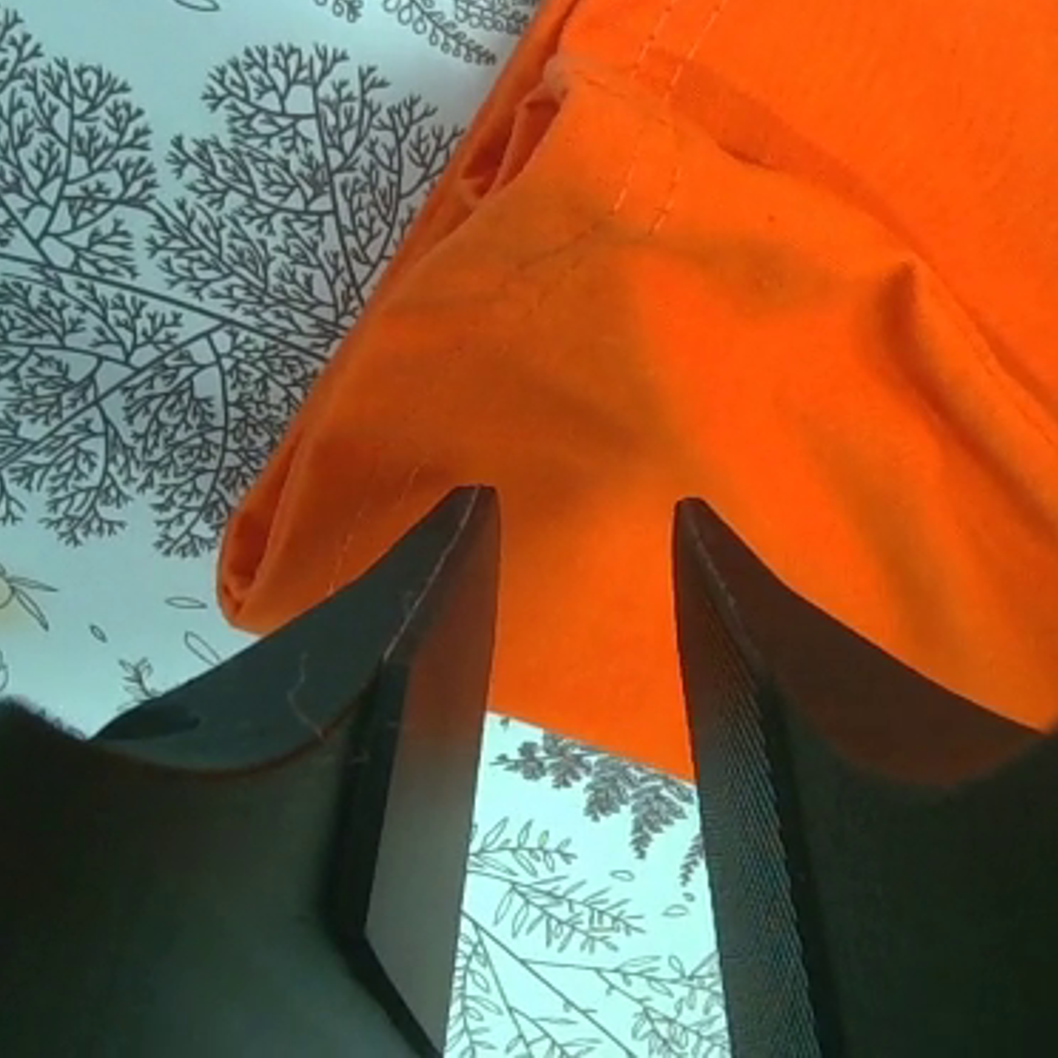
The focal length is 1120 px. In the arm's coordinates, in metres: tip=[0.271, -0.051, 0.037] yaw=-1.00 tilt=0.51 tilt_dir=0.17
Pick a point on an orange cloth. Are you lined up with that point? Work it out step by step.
Orange cloth: at (985, 183)
Spot straight below the gripper: (552, 462)
Gap right in the image: about 0.066 m
Gap up in the image: about 0.038 m
Image right, in the arm's axes = (cos(yaw), sin(yaw)) = (cos(-1.00), sin(-1.00)) = (0.540, -0.841)
Image up, in the arm's axes = (-sin(yaw), cos(yaw)) = (0.841, 0.540)
Move = gap right * image right + gap up * image up = 0.066 * (0.540, -0.841) + 0.038 * (0.841, 0.540) = (0.068, -0.035) m
New position = tip + move = (0.271, -0.051) + (0.068, -0.035) = (0.339, -0.086) m
Distance to move = sqrt(0.068^2 + (-0.035)^2) = 0.076 m
Lined up (within 0.02 m)? 0.076 >= 0.02, so no
